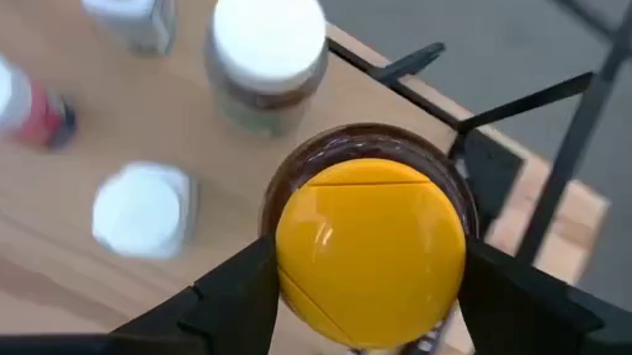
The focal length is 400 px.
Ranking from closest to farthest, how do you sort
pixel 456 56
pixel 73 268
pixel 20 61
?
pixel 20 61, pixel 73 268, pixel 456 56

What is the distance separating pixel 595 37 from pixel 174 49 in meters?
1.697

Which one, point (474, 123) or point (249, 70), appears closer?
point (249, 70)

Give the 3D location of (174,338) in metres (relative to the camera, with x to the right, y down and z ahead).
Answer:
(-0.019, 0.022, 0.055)

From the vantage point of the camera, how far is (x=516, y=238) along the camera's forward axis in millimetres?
367

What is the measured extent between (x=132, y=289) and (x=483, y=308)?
291 mm

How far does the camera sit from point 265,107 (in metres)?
0.212

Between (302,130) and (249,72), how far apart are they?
12.2cm

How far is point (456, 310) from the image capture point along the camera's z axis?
0.339m

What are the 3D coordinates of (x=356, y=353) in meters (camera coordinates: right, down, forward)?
(0.033, 0.142, 0.319)

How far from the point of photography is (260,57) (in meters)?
0.175

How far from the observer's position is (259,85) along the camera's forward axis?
18.8 centimetres

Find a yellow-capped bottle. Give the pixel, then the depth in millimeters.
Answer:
[370,248], 93 millimeters

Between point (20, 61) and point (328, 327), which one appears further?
point (20, 61)

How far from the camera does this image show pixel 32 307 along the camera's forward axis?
29.6cm

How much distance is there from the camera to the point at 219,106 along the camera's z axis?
0.929 ft

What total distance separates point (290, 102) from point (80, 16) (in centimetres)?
17.6

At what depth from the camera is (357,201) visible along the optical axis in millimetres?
93
